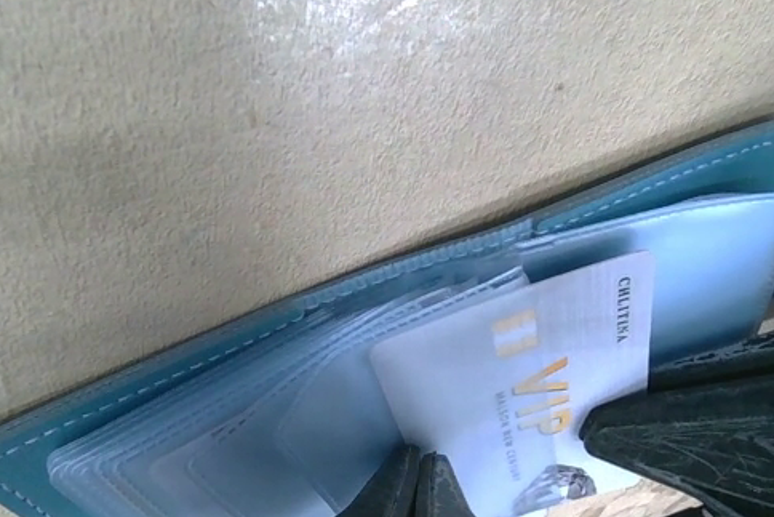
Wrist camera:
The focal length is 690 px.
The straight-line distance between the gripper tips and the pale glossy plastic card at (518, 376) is 2.9 cm.
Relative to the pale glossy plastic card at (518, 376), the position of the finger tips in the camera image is lower.
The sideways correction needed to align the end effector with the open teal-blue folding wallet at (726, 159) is 5.8 cm right.
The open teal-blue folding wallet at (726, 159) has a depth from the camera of 12.7 cm.
